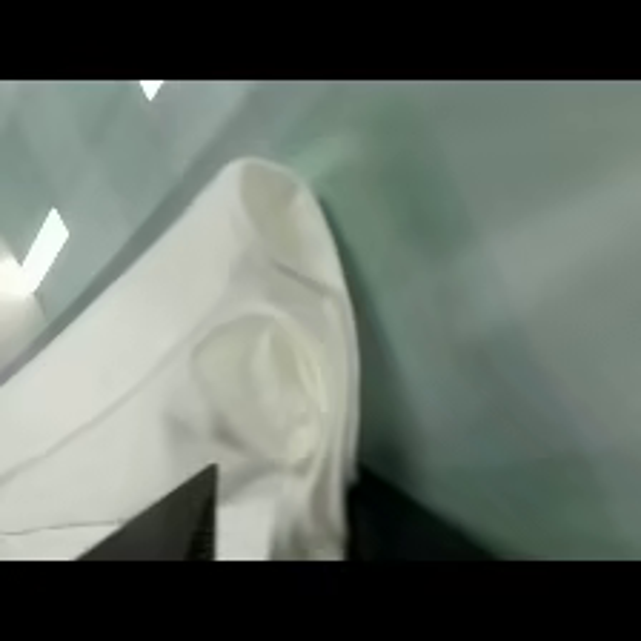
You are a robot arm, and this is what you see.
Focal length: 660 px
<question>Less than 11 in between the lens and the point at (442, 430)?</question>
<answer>yes</answer>
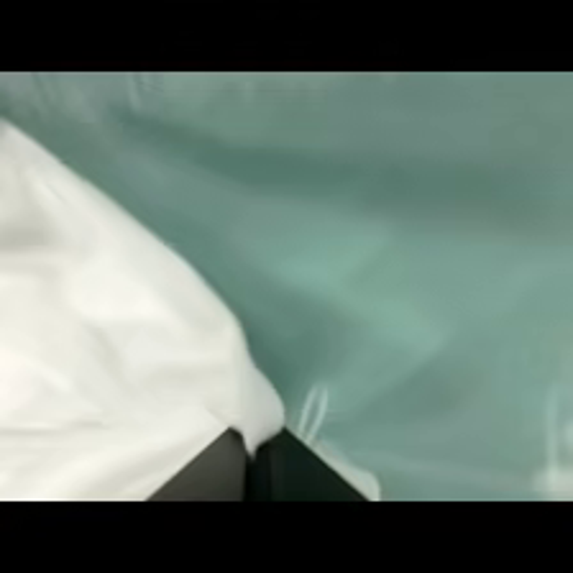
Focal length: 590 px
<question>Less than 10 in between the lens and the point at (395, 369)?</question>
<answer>yes</answer>
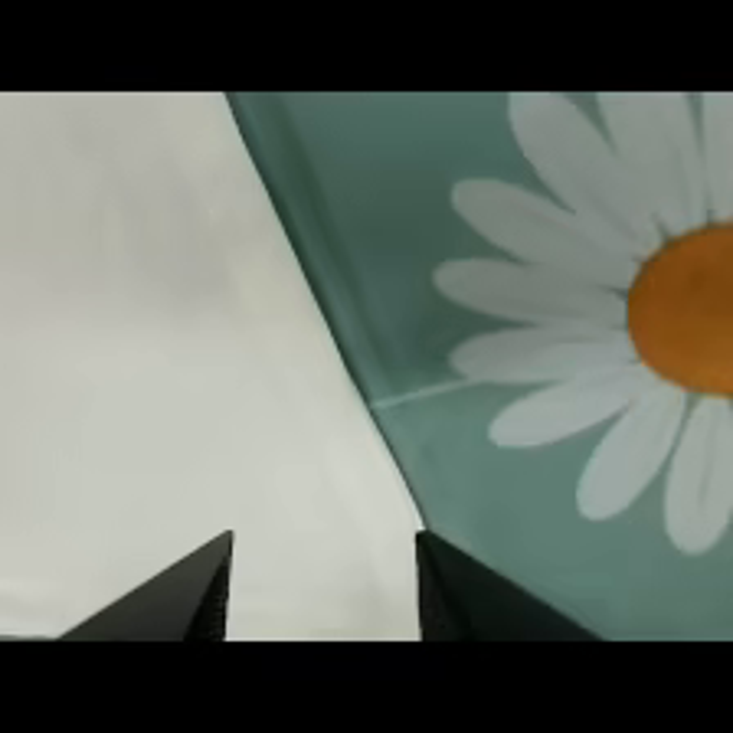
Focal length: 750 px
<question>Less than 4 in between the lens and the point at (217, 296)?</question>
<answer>no</answer>
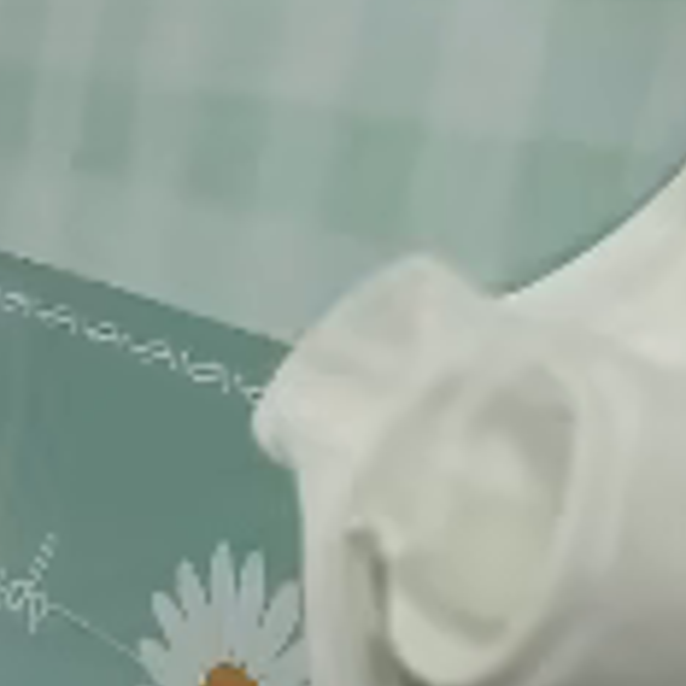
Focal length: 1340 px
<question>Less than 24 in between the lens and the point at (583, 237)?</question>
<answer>yes</answer>
